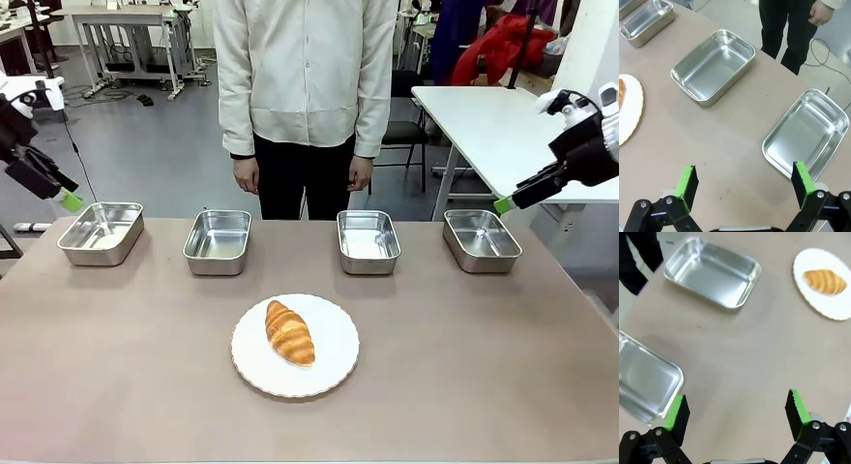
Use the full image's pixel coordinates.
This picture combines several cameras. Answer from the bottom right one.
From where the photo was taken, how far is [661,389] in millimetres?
330

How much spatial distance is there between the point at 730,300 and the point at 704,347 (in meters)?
0.12

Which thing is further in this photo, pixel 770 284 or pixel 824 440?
pixel 770 284

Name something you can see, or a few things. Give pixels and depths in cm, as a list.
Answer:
- croissant [825, 281]: 37.8 cm

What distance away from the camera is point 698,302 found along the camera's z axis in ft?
1.21

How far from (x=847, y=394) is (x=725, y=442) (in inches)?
12.92

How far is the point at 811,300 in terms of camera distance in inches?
15.41

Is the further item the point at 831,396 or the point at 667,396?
the point at 831,396

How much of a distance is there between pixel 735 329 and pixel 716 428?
0.21 m

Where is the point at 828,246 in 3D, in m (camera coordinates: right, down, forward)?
(0.313, -0.332, 0.452)

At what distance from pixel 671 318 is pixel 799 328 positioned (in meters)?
0.29

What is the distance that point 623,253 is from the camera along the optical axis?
64.1cm

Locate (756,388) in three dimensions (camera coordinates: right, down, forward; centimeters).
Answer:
(4.5, 8.4, 35.7)

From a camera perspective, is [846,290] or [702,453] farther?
[846,290]

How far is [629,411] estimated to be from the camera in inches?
10.66

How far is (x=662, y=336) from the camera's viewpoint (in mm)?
349

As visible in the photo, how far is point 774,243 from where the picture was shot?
42.3cm

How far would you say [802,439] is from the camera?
8.1cm
